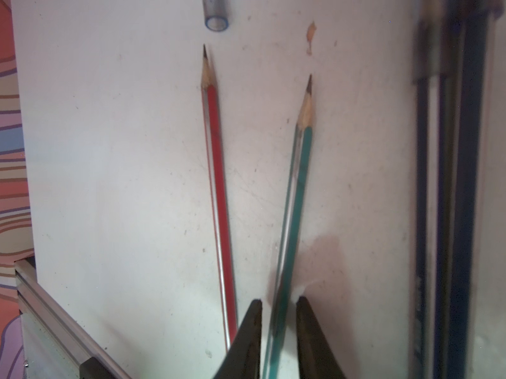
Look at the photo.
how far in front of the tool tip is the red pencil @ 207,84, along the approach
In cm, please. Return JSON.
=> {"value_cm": 5.3}
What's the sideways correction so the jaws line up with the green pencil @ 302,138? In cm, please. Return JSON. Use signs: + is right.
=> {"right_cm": 0.8}
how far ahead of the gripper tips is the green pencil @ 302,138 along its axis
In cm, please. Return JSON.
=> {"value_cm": 2.3}
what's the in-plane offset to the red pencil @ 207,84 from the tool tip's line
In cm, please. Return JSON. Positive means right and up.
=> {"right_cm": -3.7, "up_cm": 8.4}
